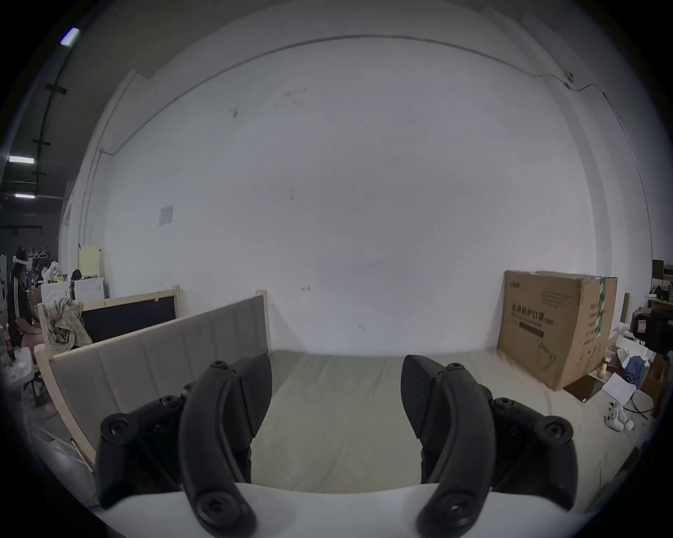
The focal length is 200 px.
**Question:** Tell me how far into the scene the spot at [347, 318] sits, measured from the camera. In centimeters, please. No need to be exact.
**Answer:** around 112 centimeters

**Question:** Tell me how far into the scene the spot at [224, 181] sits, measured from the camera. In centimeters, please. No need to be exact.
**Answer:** around 121 centimeters

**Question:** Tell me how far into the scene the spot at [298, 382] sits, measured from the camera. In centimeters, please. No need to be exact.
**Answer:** around 81 centimeters

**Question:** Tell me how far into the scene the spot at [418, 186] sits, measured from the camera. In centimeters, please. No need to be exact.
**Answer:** around 103 centimeters

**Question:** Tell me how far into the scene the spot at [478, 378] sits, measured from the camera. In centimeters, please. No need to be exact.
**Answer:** around 69 centimeters

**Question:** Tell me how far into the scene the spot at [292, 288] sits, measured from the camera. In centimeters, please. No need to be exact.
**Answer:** around 117 centimeters

